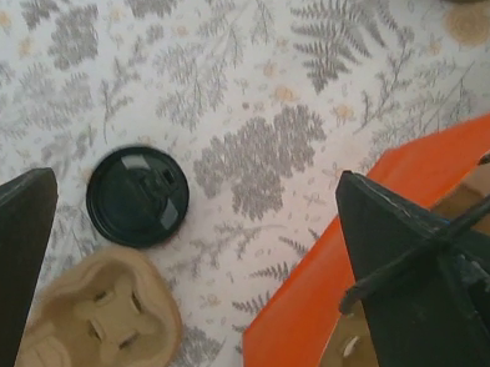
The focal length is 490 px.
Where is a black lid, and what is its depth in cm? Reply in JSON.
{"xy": [137, 192], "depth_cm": 44.8}
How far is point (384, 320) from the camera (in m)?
0.113
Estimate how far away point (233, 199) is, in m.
0.458
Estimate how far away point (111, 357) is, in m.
0.407
